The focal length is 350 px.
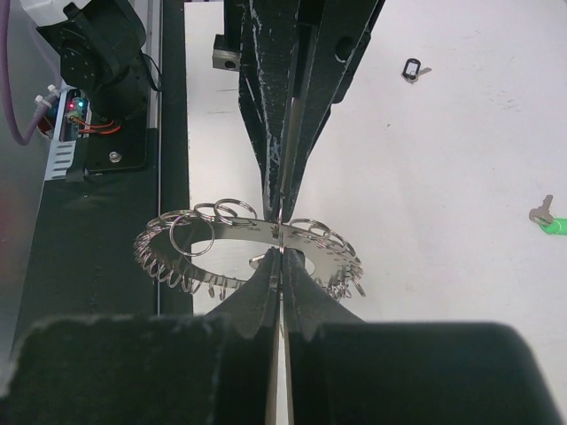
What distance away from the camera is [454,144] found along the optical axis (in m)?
0.465

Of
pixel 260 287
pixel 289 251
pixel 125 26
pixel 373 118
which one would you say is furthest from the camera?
pixel 373 118

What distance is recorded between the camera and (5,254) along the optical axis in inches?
14.21

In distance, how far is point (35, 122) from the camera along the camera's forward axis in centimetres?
43.0

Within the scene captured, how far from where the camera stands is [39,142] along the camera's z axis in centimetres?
42.9

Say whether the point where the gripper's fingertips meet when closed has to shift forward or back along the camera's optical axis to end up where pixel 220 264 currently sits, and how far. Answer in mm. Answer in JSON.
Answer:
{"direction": "forward", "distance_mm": 226}

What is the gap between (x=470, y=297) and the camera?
371mm

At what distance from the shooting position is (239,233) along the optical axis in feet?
0.580

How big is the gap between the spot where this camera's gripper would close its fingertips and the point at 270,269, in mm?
33

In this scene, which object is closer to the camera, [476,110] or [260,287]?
[260,287]

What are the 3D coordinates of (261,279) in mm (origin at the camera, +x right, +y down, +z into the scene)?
(-7, 19, 107)

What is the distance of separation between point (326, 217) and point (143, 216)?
207 millimetres

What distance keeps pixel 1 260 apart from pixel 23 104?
22.3 cm

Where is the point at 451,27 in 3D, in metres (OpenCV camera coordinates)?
(0.282, -0.320, 0.578)

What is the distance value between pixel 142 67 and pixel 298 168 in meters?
0.364

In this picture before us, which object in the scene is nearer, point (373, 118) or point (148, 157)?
point (148, 157)

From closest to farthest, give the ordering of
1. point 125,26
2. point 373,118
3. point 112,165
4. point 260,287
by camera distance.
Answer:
point 260,287 → point 125,26 → point 112,165 → point 373,118

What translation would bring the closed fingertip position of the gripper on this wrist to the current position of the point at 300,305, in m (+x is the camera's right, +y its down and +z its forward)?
(0.005, 0.005, -0.062)

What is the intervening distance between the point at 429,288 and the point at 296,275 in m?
0.310

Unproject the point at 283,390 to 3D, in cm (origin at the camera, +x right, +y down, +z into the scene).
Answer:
(0.0, 5.4, 10.7)

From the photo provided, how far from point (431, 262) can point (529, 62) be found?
1.347 ft

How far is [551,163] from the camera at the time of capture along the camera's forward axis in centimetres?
46.1

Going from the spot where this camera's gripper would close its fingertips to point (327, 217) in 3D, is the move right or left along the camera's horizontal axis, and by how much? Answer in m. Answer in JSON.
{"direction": "right", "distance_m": 0.051}

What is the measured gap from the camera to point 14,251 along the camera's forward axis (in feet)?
1.190

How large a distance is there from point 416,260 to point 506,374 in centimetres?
38.1

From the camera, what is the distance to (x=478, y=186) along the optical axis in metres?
0.437
